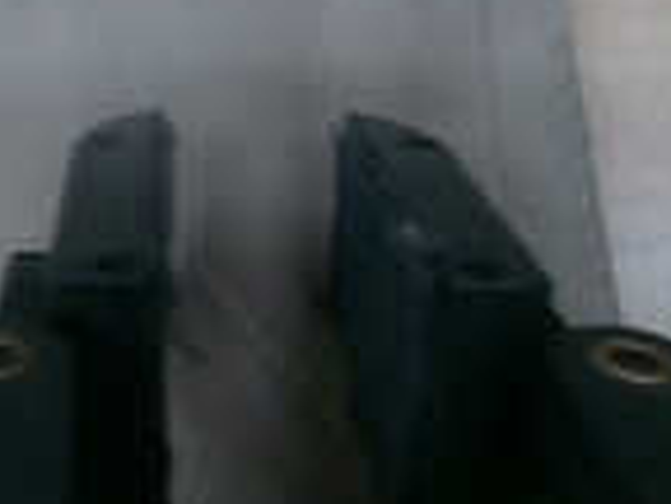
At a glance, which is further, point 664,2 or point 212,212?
point 664,2

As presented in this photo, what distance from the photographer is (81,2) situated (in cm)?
12.2

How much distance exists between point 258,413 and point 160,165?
0.024 m

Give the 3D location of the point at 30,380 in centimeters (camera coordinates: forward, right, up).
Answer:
(6.6, -2.0, -0.9)

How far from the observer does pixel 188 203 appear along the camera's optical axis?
0.103 metres

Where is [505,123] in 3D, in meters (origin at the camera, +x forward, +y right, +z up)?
(0.110, 0.017, 0.014)

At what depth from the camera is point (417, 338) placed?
3.04 inches

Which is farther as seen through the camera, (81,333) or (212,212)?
(212,212)

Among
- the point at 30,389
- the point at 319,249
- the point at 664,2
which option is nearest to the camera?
the point at 30,389

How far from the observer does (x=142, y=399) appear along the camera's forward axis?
2.88 inches

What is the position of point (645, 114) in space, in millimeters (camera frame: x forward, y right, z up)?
(140, 39, 18)

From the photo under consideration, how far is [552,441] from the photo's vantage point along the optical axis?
7.1 centimetres

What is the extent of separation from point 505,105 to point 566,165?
0.038ft

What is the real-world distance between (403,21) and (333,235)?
0.088 ft

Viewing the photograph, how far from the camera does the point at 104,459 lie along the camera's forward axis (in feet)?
0.241

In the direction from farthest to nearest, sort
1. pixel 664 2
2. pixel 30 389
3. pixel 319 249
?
1. pixel 664 2
2. pixel 319 249
3. pixel 30 389

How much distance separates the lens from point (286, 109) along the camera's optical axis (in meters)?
0.106

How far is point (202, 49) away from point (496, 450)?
5.8 centimetres

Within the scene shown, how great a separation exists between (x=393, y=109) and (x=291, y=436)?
1.39 inches

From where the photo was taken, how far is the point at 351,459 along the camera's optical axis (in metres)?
0.092

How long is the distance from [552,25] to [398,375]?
54mm

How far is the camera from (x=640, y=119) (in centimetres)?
13.9

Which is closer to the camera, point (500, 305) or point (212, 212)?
point (500, 305)
